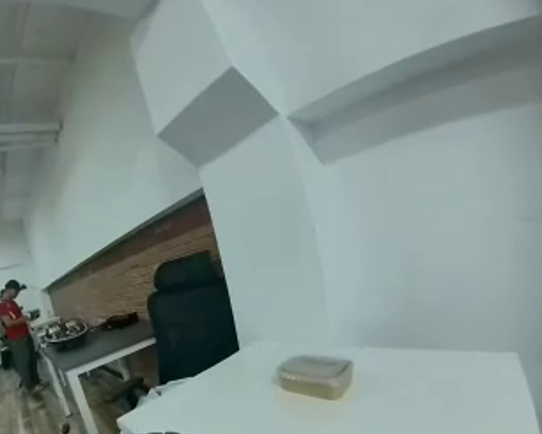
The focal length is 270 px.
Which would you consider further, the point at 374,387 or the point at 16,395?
the point at 16,395

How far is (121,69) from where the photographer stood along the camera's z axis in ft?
4.827

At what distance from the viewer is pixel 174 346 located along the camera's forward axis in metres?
1.096

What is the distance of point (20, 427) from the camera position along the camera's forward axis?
1114 millimetres

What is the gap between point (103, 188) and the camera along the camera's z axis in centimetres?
169.1

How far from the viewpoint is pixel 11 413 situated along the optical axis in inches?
51.07

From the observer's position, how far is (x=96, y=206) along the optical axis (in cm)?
178.0

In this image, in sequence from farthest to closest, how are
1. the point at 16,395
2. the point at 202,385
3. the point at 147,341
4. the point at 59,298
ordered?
the point at 59,298 > the point at 16,395 > the point at 147,341 > the point at 202,385

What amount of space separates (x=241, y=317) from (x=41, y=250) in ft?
12.883

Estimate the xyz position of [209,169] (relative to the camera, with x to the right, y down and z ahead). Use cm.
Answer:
(-22.4, -18.9, 105.1)

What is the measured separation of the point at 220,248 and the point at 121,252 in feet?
4.183

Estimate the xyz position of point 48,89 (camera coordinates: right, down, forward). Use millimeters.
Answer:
(-1900, -1399, 1995)

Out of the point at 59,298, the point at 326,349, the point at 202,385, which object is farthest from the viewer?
the point at 59,298

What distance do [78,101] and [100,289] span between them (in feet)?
5.770

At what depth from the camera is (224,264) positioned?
3.400 ft

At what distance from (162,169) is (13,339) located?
9.447 ft

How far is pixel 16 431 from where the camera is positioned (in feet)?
3.443

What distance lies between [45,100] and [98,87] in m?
1.088

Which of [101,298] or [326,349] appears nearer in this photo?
[326,349]

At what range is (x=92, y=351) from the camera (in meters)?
1.177

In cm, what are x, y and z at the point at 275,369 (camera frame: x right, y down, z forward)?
(3.5, 40.6, 67.5)

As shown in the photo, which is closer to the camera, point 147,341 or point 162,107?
point 162,107

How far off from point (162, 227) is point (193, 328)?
0.709 meters
